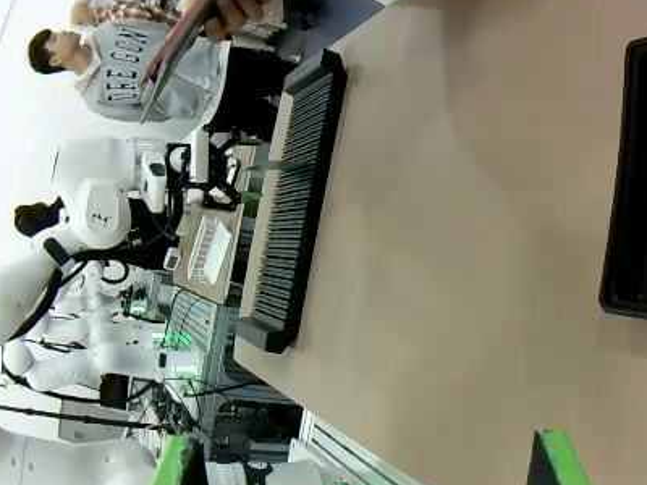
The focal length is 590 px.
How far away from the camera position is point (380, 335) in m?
0.650

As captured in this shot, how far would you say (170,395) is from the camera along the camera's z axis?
87.47 inches

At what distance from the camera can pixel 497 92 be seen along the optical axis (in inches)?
21.08

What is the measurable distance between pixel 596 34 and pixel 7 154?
501.7 cm

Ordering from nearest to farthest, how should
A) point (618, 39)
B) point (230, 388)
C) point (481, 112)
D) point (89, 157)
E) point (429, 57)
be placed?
point (618, 39) < point (481, 112) < point (429, 57) < point (89, 157) < point (230, 388)

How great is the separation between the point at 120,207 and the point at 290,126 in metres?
0.341

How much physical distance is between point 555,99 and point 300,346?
1.771ft

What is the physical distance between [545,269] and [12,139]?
5.022m

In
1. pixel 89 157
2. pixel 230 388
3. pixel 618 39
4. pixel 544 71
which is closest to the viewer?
pixel 618 39

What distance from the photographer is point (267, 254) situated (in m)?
1.007

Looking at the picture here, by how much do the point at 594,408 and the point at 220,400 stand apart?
6.060 feet

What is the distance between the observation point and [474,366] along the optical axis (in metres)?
0.490

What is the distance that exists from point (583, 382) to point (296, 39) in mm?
4345

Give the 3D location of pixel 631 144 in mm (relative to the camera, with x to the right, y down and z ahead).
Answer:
(201, -67, 341)

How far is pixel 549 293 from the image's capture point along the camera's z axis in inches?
16.71

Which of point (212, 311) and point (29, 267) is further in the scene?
point (212, 311)

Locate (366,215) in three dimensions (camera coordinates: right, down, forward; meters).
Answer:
(0.055, -0.035, 0.745)

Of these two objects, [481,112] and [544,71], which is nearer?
[544,71]

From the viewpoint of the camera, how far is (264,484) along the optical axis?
37.81 inches

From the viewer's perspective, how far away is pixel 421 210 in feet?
2.045

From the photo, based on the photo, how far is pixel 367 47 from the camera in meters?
0.852

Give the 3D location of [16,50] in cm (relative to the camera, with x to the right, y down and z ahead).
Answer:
(-265.1, -168.5, 436.9)

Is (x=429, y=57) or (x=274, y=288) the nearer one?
(x=429, y=57)
